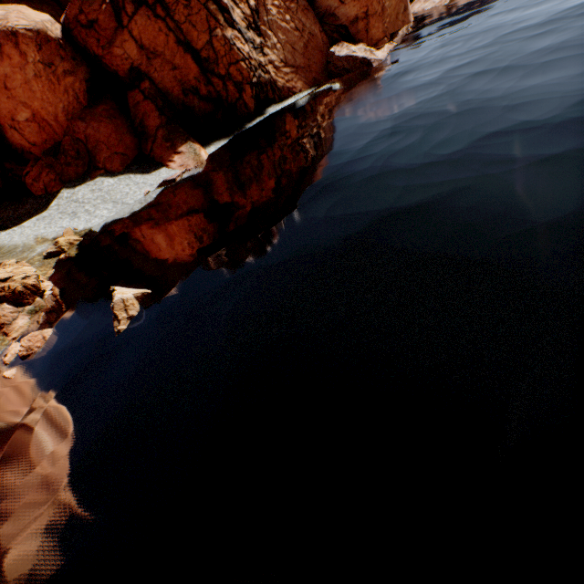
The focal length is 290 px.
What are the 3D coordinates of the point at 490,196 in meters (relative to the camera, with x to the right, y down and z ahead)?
(7.50, -3.60, 11.04)

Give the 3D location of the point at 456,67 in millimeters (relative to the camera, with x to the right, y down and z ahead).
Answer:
(12921, -17573, 22906)

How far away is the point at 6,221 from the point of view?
27.9 meters

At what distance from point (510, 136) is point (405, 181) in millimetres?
5182

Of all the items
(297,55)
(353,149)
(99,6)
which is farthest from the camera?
(297,55)

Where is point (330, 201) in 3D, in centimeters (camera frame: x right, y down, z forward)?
(195, -456, 1466)

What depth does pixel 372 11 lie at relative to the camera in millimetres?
37531

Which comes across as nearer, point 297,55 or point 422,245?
point 422,245

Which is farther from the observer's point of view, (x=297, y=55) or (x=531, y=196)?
(x=297, y=55)

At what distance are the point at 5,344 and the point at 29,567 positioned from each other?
1216 centimetres

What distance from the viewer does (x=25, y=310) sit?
1617cm

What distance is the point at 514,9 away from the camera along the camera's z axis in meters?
30.2

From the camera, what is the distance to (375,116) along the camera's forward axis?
21.1 m

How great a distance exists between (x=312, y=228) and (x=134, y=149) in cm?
2568

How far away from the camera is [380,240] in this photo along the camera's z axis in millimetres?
11266

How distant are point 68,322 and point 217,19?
104ft

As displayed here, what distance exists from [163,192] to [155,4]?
1826 centimetres

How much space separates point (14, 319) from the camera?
51.4 feet

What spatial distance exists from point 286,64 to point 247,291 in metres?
34.3

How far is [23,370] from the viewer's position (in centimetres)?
1287

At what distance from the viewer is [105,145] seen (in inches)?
1120

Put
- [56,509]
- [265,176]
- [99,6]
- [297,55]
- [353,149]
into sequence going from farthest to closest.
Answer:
[297,55], [99,6], [265,176], [353,149], [56,509]

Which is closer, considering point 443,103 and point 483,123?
point 483,123
